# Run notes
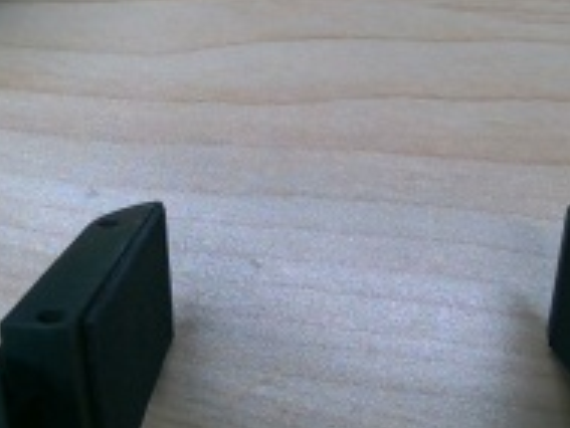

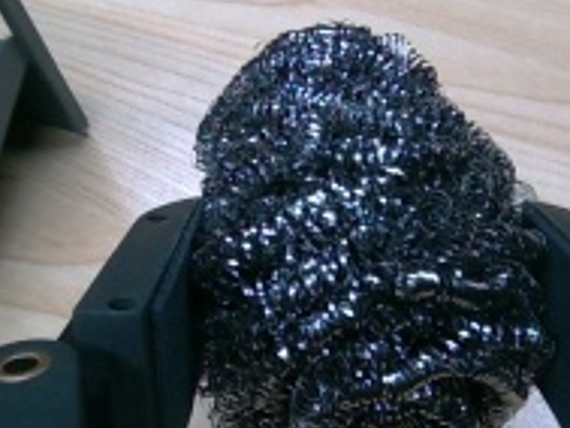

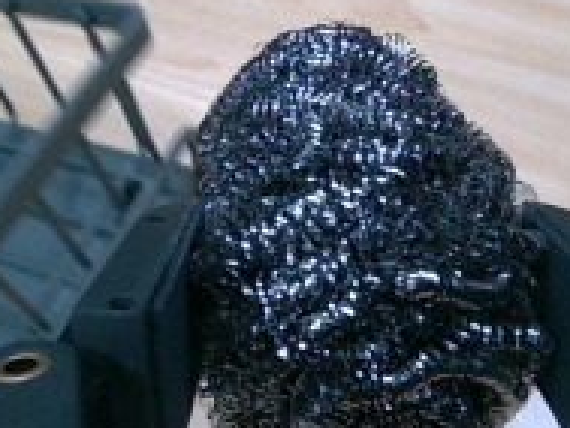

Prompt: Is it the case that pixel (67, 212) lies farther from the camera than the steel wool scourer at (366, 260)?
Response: yes

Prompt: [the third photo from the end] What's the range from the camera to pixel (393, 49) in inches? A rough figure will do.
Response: 5

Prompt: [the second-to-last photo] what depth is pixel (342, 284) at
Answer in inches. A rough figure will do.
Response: 3

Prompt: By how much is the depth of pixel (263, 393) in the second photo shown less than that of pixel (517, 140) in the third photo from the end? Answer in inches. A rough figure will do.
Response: 2

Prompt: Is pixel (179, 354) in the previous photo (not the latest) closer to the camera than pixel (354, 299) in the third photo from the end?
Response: yes

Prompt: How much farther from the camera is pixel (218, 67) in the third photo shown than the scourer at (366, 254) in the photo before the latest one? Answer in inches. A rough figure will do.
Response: 9

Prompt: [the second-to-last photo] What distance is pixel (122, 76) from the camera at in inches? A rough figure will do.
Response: 8

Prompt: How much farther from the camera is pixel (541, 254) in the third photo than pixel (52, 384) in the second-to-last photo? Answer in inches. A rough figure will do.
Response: 1

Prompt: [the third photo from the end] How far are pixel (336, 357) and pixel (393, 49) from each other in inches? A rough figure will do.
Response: 3

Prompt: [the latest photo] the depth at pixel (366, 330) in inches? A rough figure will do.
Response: 3

